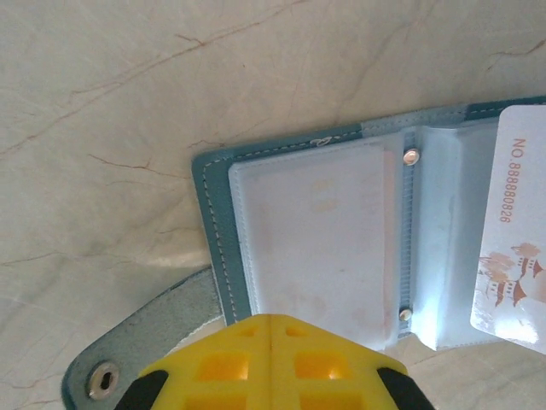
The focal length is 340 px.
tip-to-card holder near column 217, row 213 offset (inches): left: 0.7, up: 0.9 and forward: 1.1
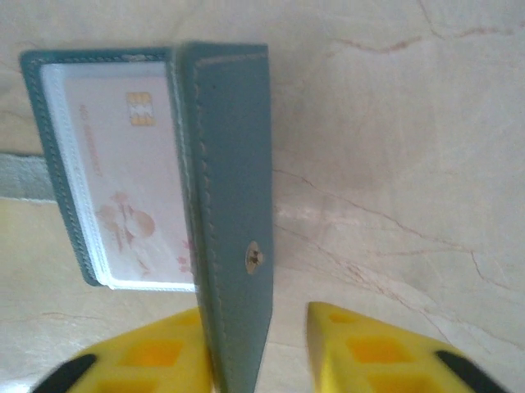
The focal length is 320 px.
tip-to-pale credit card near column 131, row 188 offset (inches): left: 2.0, up: 0.8 and forward: 1.8
